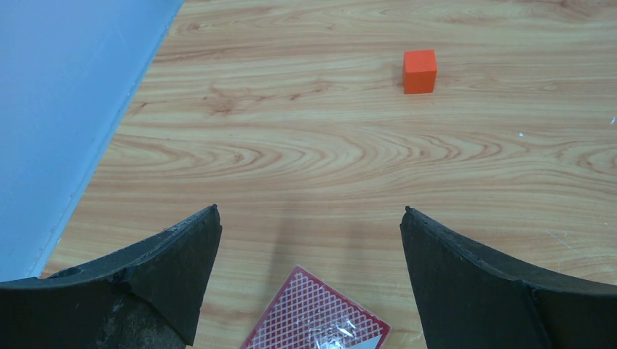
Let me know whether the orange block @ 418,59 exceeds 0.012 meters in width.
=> yep
